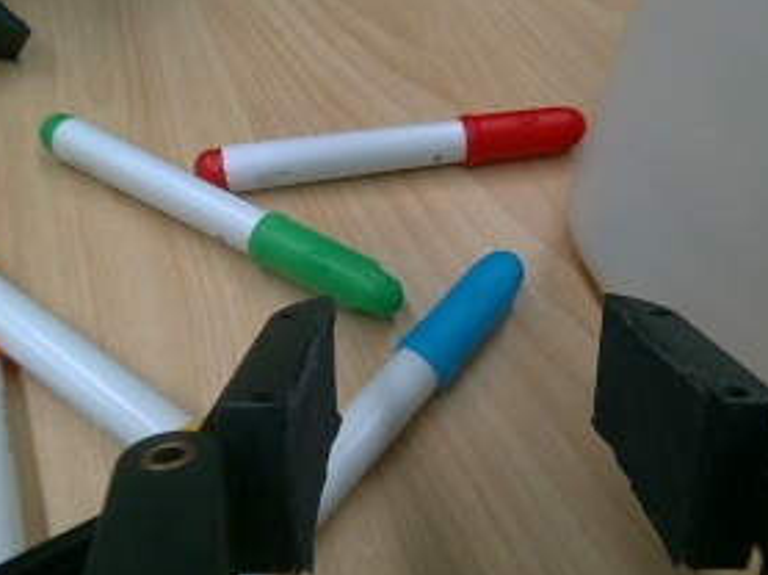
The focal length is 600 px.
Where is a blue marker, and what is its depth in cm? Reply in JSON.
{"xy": [426, 355], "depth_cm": 15.6}
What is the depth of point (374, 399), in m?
0.149
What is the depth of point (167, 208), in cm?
18.5
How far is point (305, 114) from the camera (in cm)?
22.5
